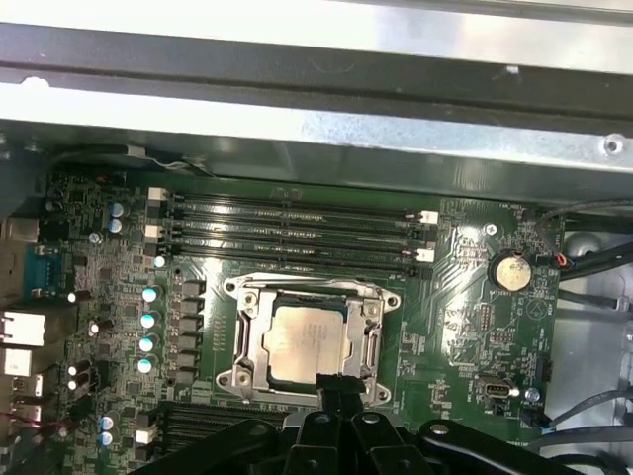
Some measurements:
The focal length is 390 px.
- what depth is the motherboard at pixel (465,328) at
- 23.1 cm.
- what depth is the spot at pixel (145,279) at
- 23.3 cm.
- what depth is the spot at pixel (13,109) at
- 7.9 cm.
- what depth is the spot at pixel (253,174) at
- 21.9 cm.
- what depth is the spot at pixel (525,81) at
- 7.6 cm.
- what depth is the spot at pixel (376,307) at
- 22.5 cm.
